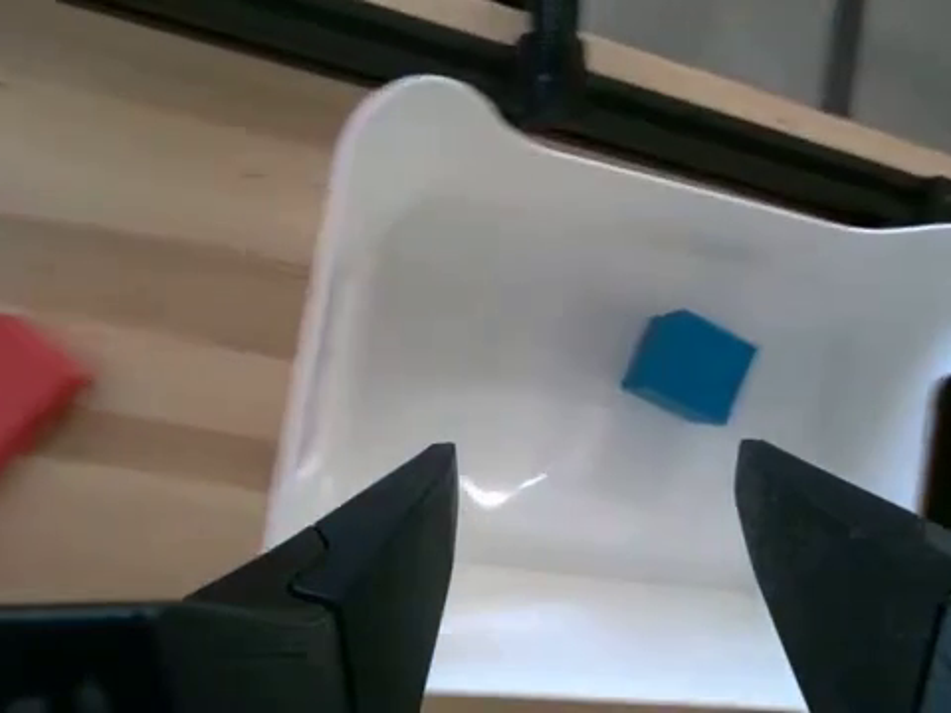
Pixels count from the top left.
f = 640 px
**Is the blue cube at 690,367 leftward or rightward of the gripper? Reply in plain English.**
It's right for the blue cube at 690,367.

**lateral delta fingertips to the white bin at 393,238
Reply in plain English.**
That's 6.2 centimeters left.

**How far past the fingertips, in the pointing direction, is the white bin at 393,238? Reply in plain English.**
The white bin at 393,238: 12.7 centimeters.

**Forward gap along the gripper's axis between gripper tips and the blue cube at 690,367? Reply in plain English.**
10.5 centimeters more.

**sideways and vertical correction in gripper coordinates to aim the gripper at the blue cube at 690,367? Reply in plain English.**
Move the gripper 3.9 centimeters right and 2.2 centimeters down.

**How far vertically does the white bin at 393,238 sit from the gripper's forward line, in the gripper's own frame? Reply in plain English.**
It's 1.7 centimeters up.

